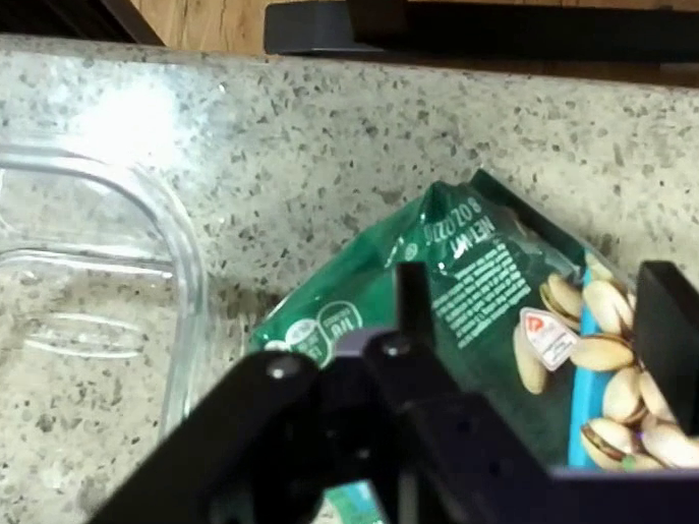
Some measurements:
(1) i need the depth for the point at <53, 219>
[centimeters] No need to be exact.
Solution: 29 cm.
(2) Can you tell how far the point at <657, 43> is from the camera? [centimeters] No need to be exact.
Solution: 107 cm.
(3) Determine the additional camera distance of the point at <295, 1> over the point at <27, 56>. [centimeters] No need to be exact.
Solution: 82 cm.
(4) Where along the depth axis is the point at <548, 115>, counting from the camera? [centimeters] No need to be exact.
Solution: 28 cm.
